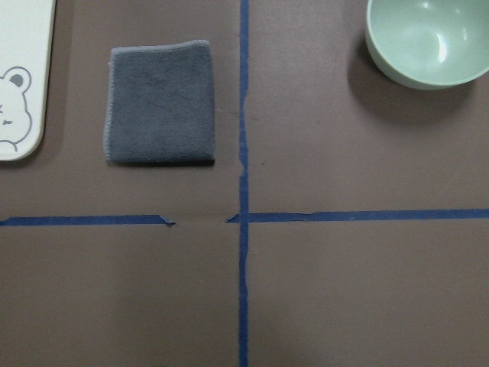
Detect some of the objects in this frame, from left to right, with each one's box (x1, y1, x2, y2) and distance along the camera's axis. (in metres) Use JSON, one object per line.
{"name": "white bear tray", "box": [0, 0, 55, 161], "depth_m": 0.410}
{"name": "blue tape", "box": [0, 215, 176, 226], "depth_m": 0.381}
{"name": "gray folded cloth", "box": [104, 41, 215, 163], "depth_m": 0.384}
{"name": "blue tape", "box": [227, 209, 489, 223], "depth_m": 0.368}
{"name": "blue tape", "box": [238, 0, 249, 367], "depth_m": 0.379}
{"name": "light green bowl", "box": [366, 0, 489, 89], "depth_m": 0.385}

